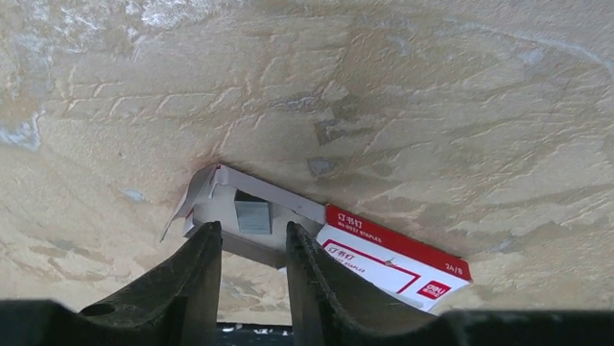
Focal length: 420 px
the red-and-white box at (416, 272) fingertip range (cm) = 6.7
